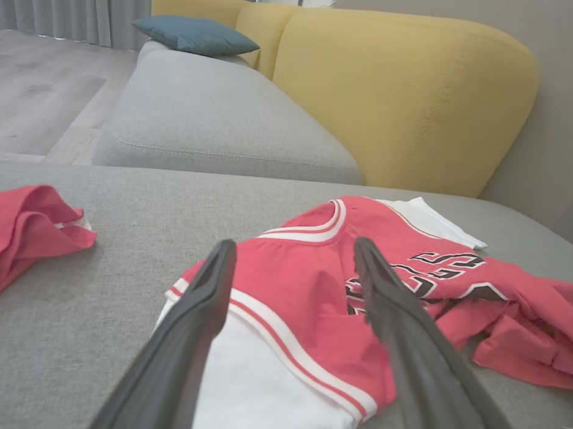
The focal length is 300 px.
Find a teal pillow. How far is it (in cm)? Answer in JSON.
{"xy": [198, 36], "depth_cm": 140.3}
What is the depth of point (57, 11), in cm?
263.9
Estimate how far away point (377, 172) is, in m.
0.730
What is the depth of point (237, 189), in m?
0.387
